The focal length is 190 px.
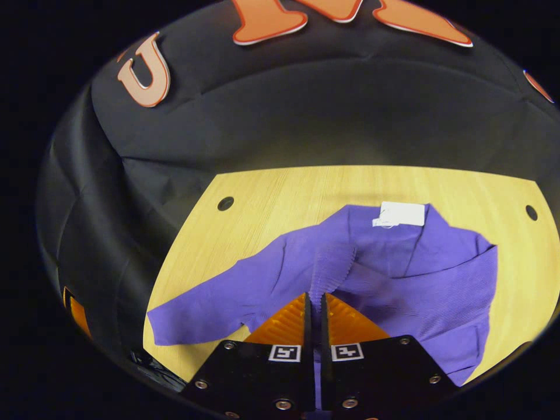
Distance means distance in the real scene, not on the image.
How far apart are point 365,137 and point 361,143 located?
0.024 metres

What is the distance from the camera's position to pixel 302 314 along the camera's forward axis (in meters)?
0.104

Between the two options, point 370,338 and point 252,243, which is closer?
point 370,338

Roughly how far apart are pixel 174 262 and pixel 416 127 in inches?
26.35

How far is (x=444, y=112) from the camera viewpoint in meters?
0.190

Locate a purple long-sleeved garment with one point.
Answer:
[424, 274]

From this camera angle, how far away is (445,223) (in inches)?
9.71

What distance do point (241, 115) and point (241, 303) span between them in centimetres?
41.3

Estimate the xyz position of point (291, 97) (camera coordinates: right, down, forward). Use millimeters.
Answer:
(11, -228, 282)

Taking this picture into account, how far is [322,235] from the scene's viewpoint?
332 mm

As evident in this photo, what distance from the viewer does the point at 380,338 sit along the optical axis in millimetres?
65

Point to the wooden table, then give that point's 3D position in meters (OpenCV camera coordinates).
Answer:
(284, 192), at (0.012, -0.049, 0.470)

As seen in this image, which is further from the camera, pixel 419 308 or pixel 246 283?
pixel 246 283

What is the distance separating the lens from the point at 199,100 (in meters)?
0.310

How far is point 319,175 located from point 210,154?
0.313 metres

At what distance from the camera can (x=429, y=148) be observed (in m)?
0.286

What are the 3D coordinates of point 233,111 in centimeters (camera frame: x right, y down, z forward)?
(-10.5, -23.1, 33.8)

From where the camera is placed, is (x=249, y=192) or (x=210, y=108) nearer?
(x=210, y=108)

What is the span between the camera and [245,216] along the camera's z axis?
462mm
